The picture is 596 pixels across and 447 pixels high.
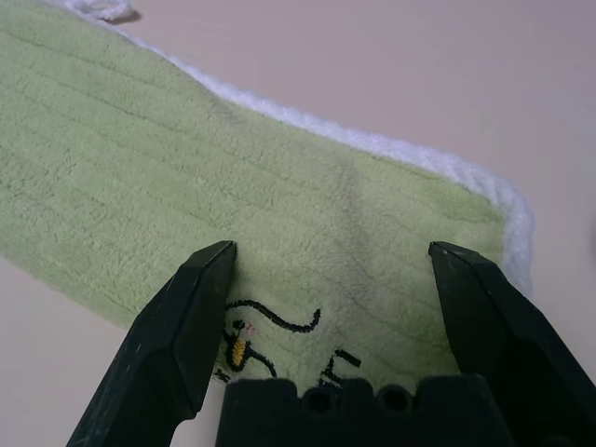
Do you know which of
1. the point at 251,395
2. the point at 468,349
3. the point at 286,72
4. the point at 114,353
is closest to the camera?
the point at 251,395

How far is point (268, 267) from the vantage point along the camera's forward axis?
0.128 m

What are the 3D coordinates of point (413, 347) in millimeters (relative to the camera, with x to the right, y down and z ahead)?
(40, 41, 123)

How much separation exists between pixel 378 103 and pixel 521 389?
5.84 inches

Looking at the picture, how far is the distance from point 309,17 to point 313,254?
0.159 meters

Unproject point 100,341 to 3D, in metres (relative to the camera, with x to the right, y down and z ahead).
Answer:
(-0.071, 0.042, 0.133)

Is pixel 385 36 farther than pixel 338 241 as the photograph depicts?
Yes

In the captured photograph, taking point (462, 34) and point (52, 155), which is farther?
point (462, 34)

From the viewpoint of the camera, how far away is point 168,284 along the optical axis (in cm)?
9.3

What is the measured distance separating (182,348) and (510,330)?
0.230 ft

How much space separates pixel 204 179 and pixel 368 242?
68 mm

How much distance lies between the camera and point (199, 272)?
9.8cm

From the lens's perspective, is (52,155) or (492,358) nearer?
(492,358)

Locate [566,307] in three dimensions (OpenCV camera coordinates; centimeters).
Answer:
(11.0, 3.3, 14.7)

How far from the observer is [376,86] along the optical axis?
7.64 inches

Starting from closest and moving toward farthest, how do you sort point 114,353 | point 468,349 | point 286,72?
point 468,349 < point 114,353 < point 286,72

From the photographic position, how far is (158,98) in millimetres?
160

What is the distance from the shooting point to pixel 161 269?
13.3cm

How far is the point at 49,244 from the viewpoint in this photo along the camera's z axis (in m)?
0.142

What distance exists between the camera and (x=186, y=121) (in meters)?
0.156

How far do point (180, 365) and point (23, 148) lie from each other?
13.9 centimetres

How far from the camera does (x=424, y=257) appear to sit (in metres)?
0.135

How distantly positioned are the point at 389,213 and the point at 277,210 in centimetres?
4.4
